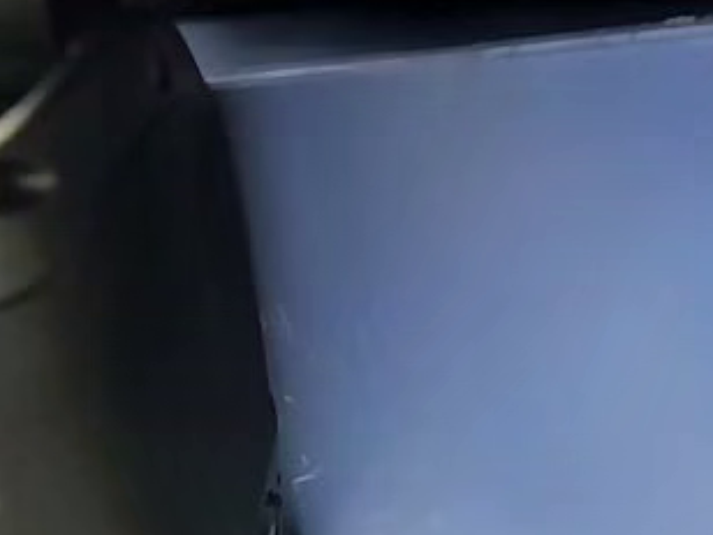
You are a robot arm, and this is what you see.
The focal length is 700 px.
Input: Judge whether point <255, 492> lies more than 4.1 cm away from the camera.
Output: Yes.
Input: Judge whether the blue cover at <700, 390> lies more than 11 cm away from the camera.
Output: No.
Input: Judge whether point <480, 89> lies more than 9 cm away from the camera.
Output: No.
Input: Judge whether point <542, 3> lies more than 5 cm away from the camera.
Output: Yes.
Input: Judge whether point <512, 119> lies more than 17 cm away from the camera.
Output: No.
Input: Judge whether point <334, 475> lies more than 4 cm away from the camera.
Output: Yes.
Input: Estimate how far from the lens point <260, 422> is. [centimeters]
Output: 8.3 cm.
